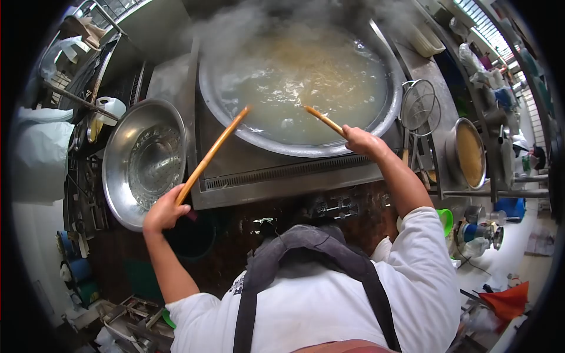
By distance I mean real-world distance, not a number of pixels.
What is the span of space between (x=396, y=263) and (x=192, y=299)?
406mm

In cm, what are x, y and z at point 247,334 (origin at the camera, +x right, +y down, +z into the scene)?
(-4.7, 19.0, 15.7)

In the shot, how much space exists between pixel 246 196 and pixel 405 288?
63.6cm

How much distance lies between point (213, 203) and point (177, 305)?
0.47 metres

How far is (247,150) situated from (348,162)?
0.46 meters

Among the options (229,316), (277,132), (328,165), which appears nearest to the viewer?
(229,316)

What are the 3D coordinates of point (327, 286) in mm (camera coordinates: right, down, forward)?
(59, 154, 223)

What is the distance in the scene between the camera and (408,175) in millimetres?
359

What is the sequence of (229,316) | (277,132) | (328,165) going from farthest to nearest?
1. (328,165)
2. (277,132)
3. (229,316)

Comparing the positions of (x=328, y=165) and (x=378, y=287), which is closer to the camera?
(x=378, y=287)

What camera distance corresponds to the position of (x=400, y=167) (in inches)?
14.71

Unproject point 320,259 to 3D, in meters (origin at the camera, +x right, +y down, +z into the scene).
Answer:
(0.059, 0.143, 0.294)

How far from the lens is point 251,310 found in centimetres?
19.7

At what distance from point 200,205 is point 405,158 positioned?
2.995 ft

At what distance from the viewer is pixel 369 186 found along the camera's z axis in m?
1.52

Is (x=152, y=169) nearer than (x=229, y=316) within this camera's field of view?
No

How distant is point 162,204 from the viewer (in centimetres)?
34.5

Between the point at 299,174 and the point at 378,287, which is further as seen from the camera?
the point at 299,174

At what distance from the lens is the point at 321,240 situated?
1.243 ft

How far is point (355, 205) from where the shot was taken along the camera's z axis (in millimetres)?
1505

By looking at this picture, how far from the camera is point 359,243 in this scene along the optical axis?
151.7 centimetres

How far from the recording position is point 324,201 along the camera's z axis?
1.48 meters

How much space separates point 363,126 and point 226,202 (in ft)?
2.09
